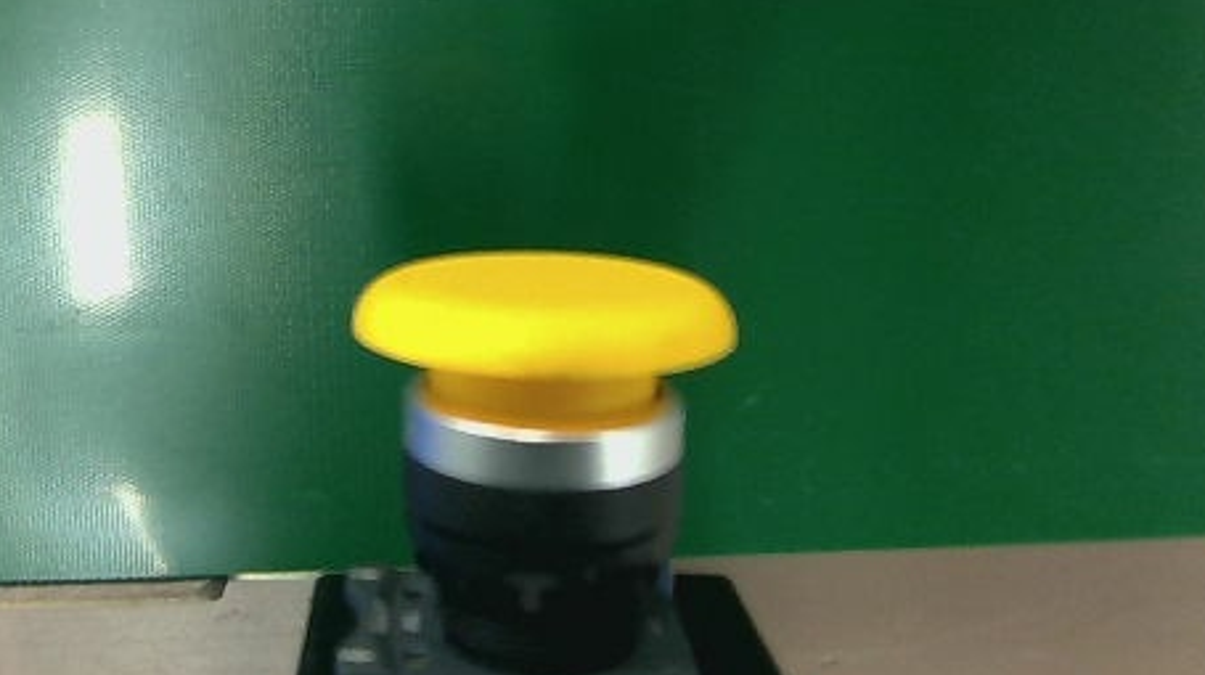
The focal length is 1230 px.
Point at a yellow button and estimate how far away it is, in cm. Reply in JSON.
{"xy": [544, 321], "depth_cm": 13.5}
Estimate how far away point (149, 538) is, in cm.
26.8
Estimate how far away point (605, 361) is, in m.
0.134
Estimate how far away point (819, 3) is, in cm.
25.7
